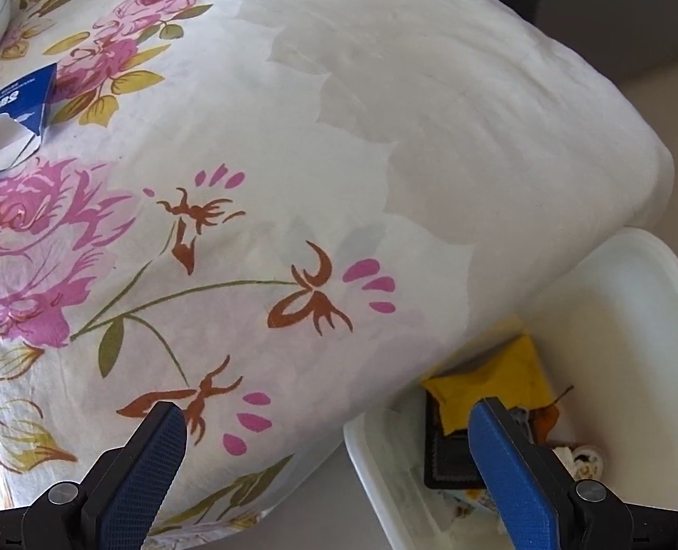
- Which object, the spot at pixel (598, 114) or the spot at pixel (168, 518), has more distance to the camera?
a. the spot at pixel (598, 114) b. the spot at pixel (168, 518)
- a
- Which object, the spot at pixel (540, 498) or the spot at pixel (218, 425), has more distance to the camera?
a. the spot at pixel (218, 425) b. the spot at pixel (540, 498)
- a
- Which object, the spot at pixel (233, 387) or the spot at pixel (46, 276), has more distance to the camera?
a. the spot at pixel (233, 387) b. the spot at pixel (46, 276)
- b
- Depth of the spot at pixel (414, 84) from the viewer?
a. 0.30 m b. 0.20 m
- b
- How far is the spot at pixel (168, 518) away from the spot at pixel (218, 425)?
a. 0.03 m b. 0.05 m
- b
